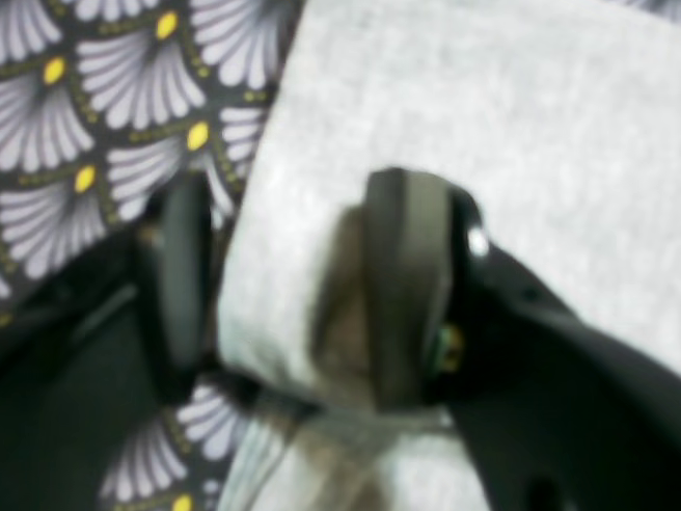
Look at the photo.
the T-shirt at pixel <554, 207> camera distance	13.4 cm
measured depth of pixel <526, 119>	13.3 cm
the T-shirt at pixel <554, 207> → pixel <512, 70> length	3.3 cm
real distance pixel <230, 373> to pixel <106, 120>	6.6 cm
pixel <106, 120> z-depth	12.8 cm
